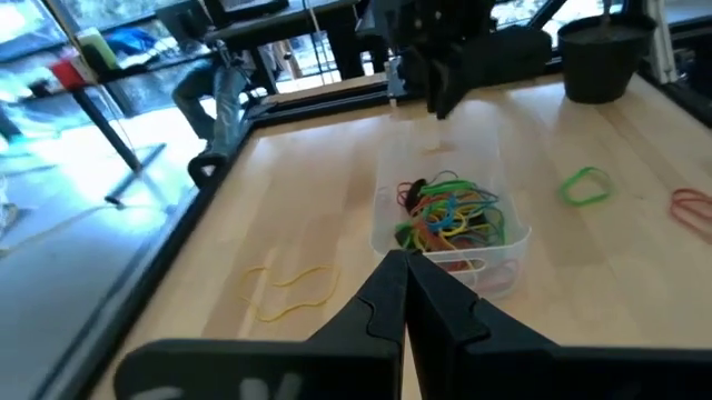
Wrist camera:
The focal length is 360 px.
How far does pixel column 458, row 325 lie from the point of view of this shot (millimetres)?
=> 63 mm
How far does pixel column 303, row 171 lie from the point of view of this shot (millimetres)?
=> 600 mm
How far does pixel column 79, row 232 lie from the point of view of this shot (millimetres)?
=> 2514 mm
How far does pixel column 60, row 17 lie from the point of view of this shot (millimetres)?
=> 2263 mm
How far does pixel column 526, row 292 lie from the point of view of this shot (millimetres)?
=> 339 mm
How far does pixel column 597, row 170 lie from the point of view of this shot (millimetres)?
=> 437 mm
